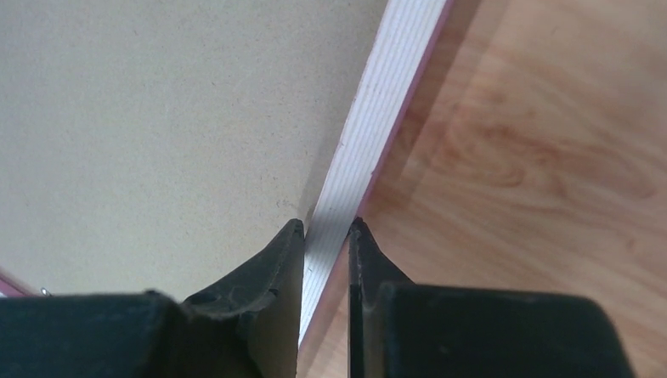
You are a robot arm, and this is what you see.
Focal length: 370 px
1. I'm wondering how far the surface at 616,287 is from the surface at 585,347. (in cm)
around 13.0 centimeters
2. Can you tell me whether the surface at 616,287 or the surface at 585,347 is closer to the camera?
the surface at 585,347
3. Distance, the surface at 653,85 to the surface at 86,251? (in cm)
around 30.4 centimeters
4. Would you say the surface at 205,52 is behind the surface at 653,85, depth-wise, from the camera's view?
yep
5. camera to the surface at 268,74 distance pls
(in cm)
around 14.4 centimeters
6. Estimate, in the real 3D scene, the distance from the surface at 268,74 to the surface at 370,246. (in cm)
around 8.1 centimeters
7. For this image, is the surface at 370,246 less than 20 centimeters away from the camera?
yep
8. Please report the distance between the lens and the surface at 86,251. (in cm)
around 24.4 centimeters
